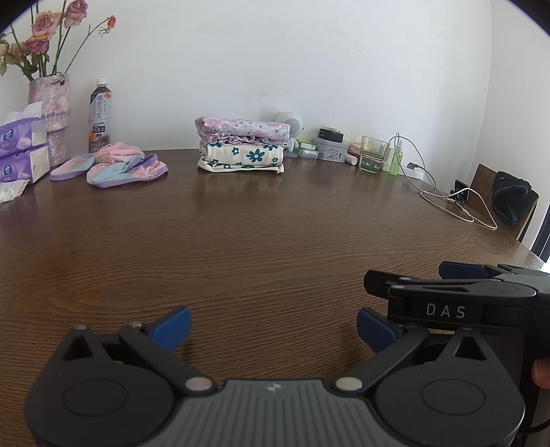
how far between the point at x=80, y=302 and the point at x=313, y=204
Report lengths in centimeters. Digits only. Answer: 34.0
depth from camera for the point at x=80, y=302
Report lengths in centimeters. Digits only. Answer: 15.3
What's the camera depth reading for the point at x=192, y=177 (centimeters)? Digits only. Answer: 42.8
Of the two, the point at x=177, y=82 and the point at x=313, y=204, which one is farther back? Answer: point at x=177, y=82
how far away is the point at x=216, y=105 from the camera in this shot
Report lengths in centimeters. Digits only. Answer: 62.8
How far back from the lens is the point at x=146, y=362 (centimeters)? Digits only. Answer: 6.9
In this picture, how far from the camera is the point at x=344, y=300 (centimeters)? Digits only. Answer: 21.1
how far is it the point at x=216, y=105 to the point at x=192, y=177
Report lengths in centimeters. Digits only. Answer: 34.2
